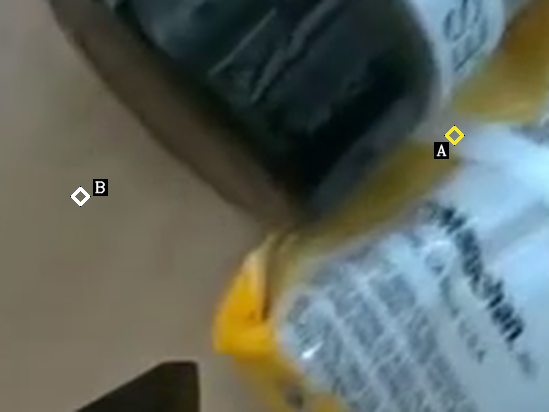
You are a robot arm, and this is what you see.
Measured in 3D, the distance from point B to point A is 53 mm.
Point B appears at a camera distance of 130 mm.
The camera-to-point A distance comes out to 115 mm.
